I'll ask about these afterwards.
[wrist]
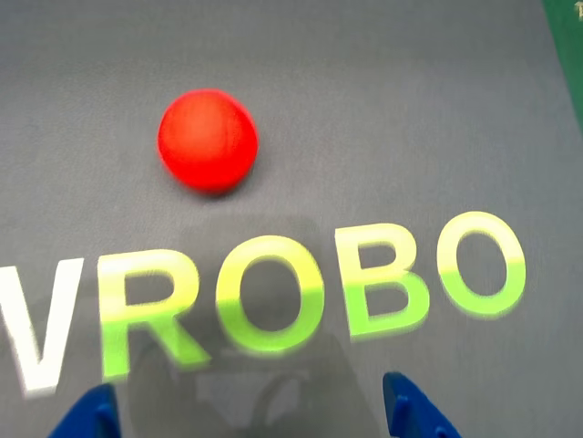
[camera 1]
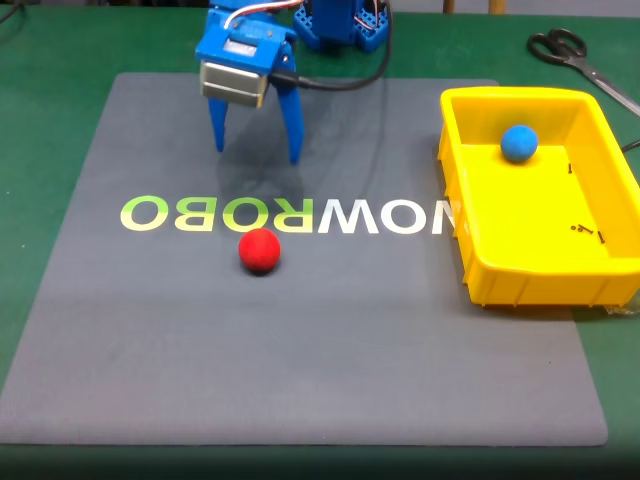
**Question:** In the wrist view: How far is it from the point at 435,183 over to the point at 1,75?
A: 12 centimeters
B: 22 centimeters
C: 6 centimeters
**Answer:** B: 22 centimeters

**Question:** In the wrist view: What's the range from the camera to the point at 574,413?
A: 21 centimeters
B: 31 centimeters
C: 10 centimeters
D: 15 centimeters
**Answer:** D: 15 centimeters

